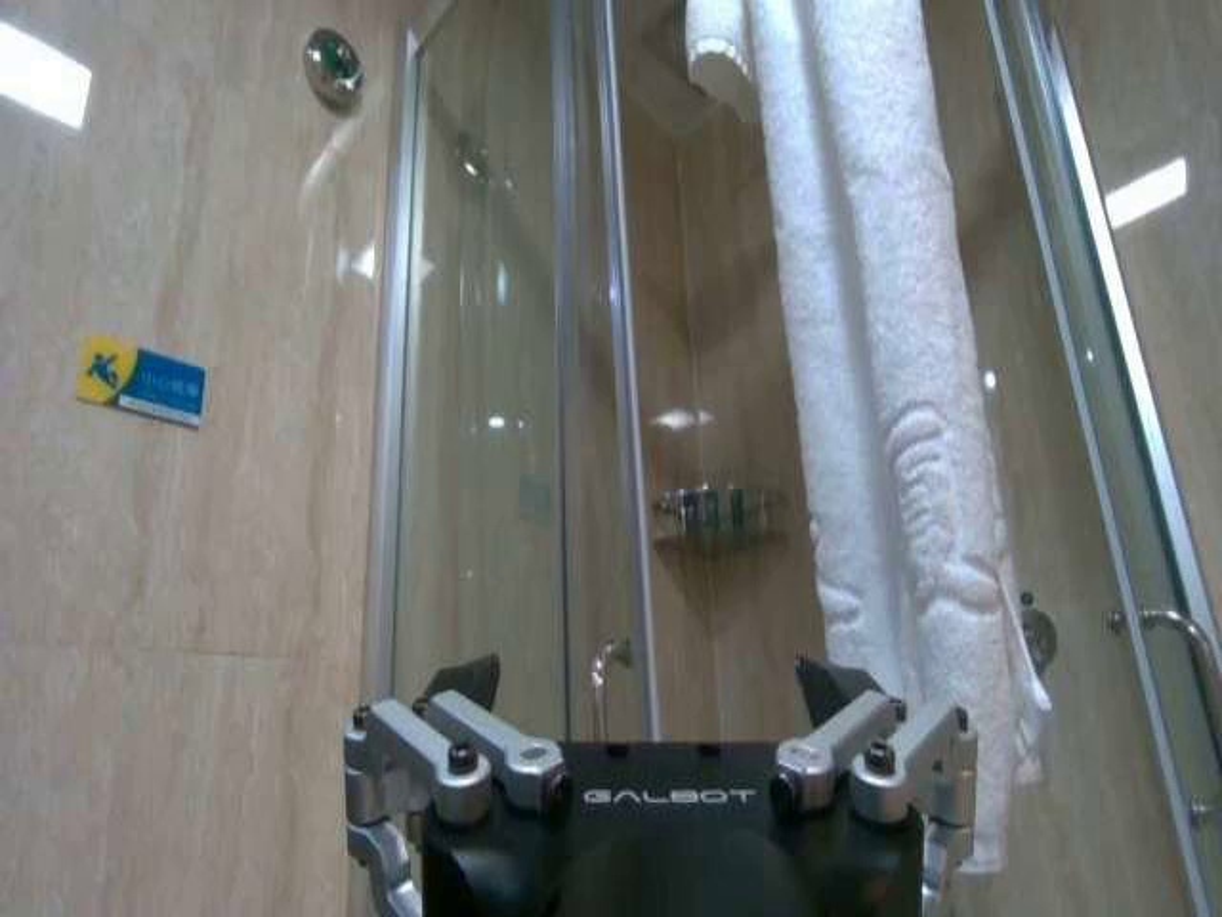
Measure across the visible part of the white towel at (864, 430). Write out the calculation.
Physical size ≈ 14.0 cm
Endpoints: (802, 444), (981, 405)
Size in pixels = √((981 − 802)² + (444 − 405)²) = 183 px
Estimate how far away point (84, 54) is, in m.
0.74
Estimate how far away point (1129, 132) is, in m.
1.09
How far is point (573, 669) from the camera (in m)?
0.60
